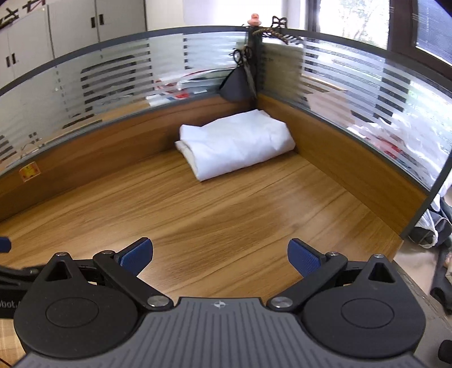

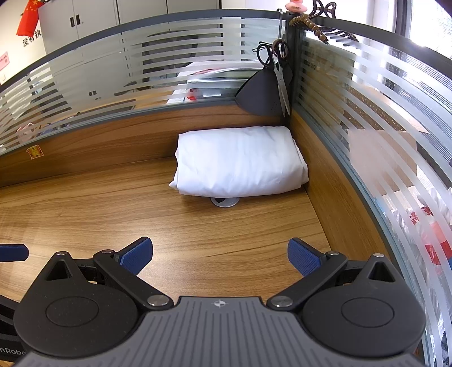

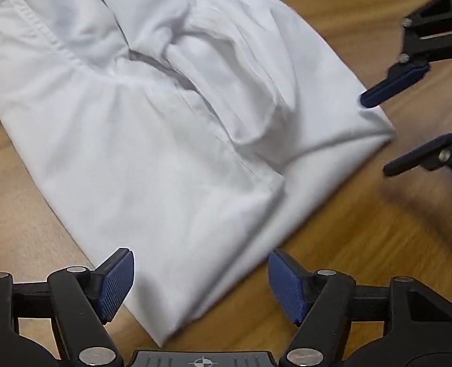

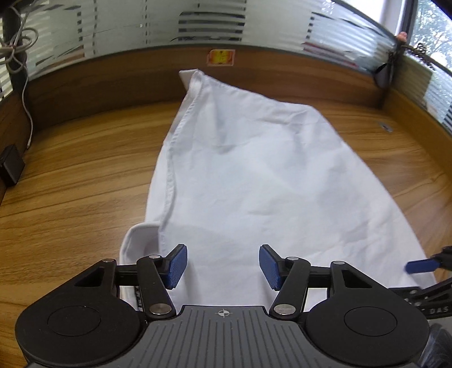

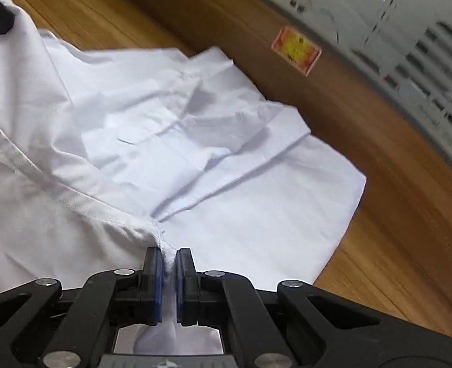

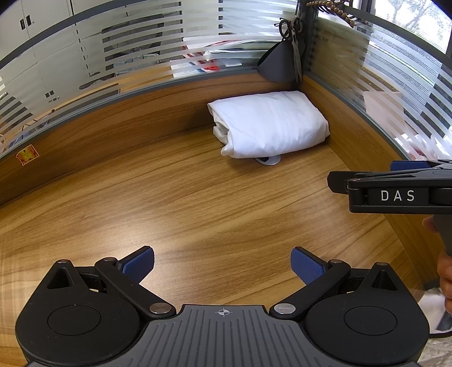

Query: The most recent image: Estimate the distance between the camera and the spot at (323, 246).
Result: about 31.7 cm
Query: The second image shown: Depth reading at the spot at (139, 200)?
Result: about 41.7 cm
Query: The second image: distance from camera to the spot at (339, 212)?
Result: about 29.2 cm
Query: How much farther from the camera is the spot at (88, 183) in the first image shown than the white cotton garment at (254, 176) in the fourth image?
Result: 19.5 cm
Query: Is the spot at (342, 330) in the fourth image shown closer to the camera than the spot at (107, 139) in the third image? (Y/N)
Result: Y
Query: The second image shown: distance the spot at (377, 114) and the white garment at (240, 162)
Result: about 25.0 cm
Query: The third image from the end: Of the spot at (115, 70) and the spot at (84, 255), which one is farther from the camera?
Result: the spot at (115, 70)
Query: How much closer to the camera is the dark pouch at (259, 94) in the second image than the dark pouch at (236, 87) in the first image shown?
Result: 12.9 cm
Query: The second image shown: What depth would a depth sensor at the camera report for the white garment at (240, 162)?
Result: about 38.4 cm
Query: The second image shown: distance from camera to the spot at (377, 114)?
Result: about 18.9 cm
